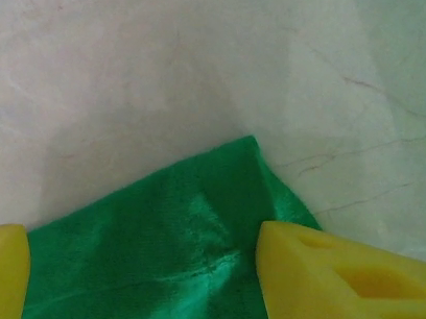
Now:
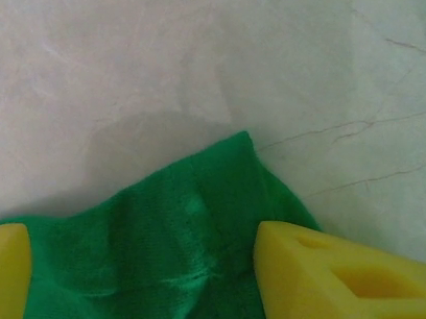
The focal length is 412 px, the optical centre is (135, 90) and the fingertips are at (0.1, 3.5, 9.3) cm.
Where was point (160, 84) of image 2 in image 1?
[130, 120]
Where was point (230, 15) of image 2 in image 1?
[198, 53]
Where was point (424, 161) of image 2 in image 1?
[380, 190]
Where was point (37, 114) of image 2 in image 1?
[3, 151]
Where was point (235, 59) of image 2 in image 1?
[204, 97]
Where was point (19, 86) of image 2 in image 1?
out of view
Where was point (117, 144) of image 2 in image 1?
[87, 180]
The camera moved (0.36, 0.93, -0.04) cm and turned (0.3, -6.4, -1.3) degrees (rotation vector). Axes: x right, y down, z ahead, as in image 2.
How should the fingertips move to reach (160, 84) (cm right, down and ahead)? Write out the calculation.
Same point in image 1: (130, 120)
Lens distortion: small
Corrected for the turn = (130, 120) rotated by (-0.3, 6.4, 1.3) degrees = (175, 123)
Parallax in y = 123 - 84 = 39 px
Pixels from centre = 123 - 90 = 33 px
Depth = (focal length × move down - pixels from centre × move ahead) / parallax = (412 × 0.93 - 33 × (-0.04)) / 39 = (383.16 - (-1.32)) / 39 = 384.48 / 39 = 9.9 cm
Right of the camera = (x - centre x) × depth / focal length = (160 - 135) × 9.9 / 412 = 0.6 cm
Down from the camera = (y - centre y) × depth / focal length = (84 - 90) × 9.9 / 412 = -0.1 cm
From the fingertips = (right, down, depth) - fingertips = (0.6, -0.1, 9.9) - (0.1, 3.5, 9.3) = (0.5, -3.6, 0.6) cm
Between the fingers? no
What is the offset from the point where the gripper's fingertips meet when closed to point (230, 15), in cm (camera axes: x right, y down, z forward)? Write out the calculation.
Same point in image 1: (198, 53)
Lens distortion: small
Corrected for the turn = (198, 53) rotated by (-0.3, 6.4, 1.3) degrees = (247, 56)
Parallax in y = 56 - 15 = 41 px
Pixels from centre = 56 - 90 = -34 px
Depth = (focal length × move down - pixels from centre × move ahead) / parallax = (412 × 0.93 - (-34) × (-0.04)) / 41 = (383.16 - 1.36) / 41 = 381.8 / 41 = 9.3 cm
Right of the camera = (x - centre x) × depth / focal length = (230 - 135) × 9.3 / 412 = 2.1 cm
Down from the camera = (y - centre y) × depth / focal length = (15 - 90) × 9.3 / 412 = -1.7 cm
From the fingertips = (right, down, depth) - fingertips = (2.1, -1.7, 9.3) - (0.1, 3.5, 9.3) = (2.0, -5.2, 0.0) cm
Between the fingers? no
